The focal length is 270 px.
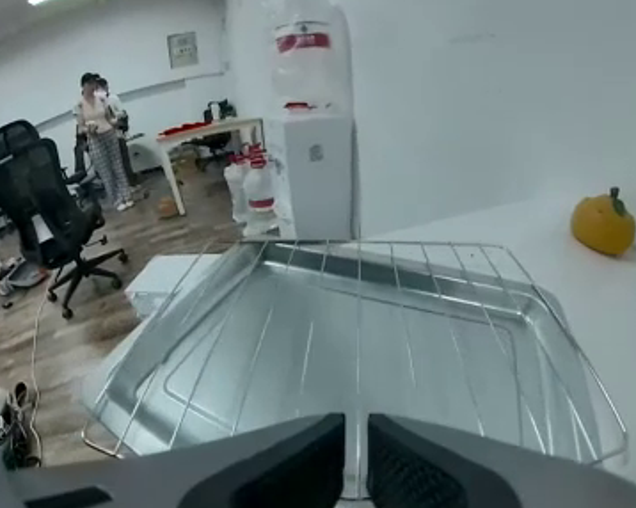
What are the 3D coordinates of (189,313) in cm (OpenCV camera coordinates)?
(-11.1, 4.9, 21.8)

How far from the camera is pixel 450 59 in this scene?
1.735ft

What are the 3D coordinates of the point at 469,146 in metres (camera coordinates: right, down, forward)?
(0.349, -0.261, 0.555)

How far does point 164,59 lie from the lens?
3.57 m

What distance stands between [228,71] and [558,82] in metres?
4.63

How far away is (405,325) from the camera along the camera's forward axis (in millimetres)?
199

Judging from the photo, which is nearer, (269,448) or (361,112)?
(269,448)

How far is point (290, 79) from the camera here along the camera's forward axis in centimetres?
94.4

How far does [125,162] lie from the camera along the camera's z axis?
314.7 cm

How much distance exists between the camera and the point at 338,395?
0.16m

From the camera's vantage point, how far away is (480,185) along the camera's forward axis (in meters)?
0.55

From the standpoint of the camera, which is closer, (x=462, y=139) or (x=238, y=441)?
(x=238, y=441)

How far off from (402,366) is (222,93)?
16.699 ft

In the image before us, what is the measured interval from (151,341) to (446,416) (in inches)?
8.49

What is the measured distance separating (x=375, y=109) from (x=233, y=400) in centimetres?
95.2

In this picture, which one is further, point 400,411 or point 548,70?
point 548,70

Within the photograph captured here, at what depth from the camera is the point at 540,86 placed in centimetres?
35.7

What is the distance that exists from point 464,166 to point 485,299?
0.51 meters

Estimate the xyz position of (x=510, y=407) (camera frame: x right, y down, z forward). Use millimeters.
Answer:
(121, 97, 128)

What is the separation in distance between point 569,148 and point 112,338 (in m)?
1.92

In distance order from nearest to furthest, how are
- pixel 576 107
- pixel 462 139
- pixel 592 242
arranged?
pixel 592 242 → pixel 576 107 → pixel 462 139

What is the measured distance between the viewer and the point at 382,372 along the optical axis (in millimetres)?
168

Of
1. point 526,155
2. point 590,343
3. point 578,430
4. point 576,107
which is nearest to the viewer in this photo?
point 578,430
